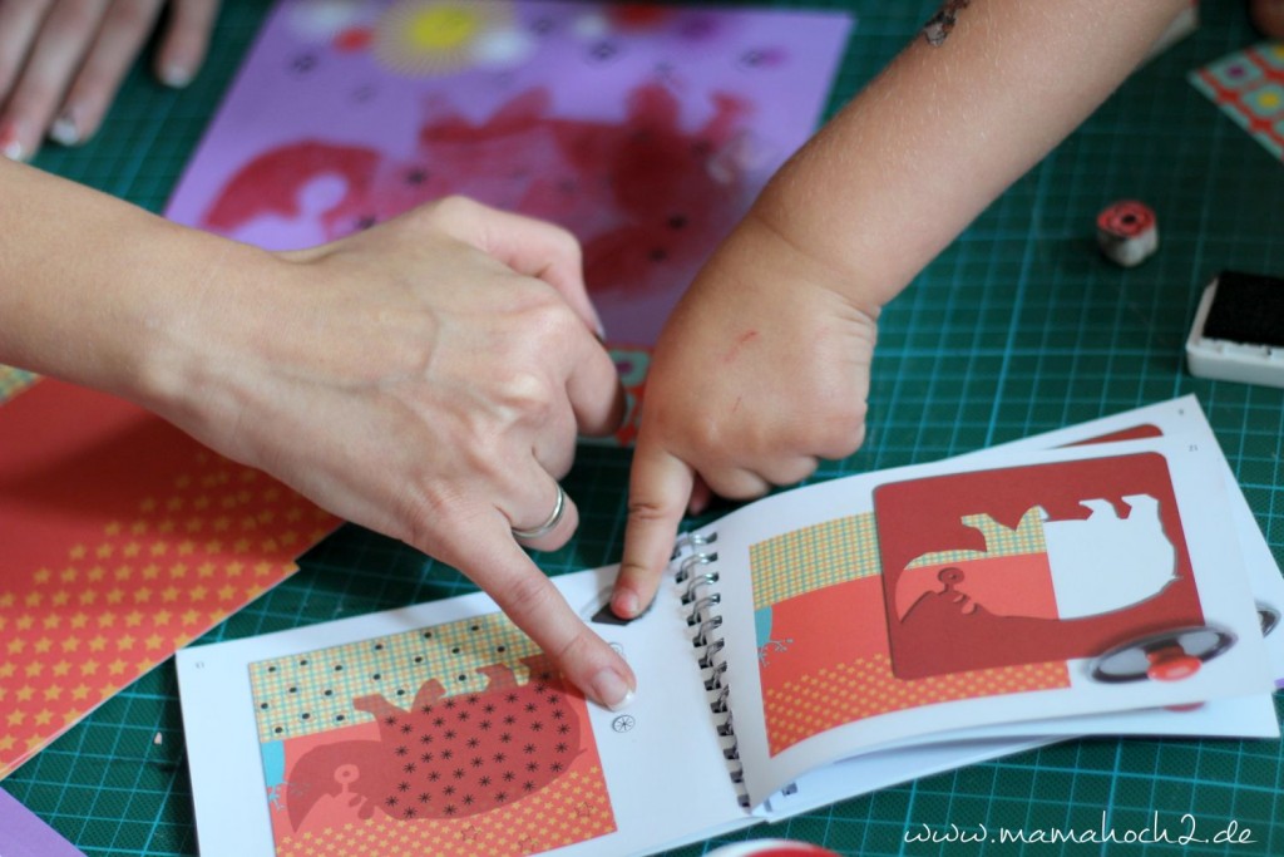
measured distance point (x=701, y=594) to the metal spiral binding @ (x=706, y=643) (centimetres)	1.5
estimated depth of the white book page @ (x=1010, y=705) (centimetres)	54.3
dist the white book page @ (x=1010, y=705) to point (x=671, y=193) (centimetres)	23.5
